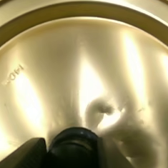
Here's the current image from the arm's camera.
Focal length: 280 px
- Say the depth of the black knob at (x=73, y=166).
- 0.115 meters
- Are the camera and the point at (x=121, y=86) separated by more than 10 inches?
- No
